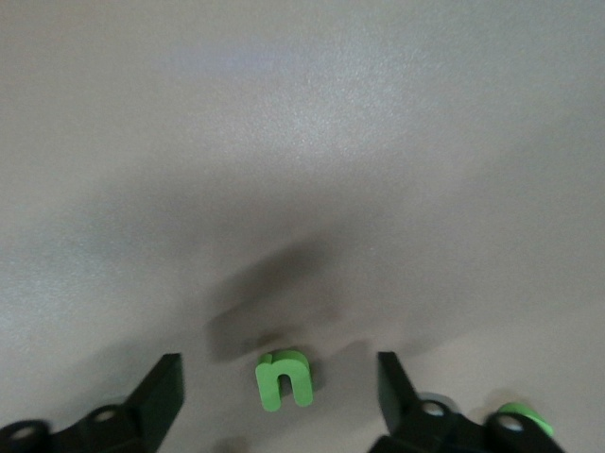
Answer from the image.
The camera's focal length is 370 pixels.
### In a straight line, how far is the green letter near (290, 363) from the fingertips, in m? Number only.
0.010

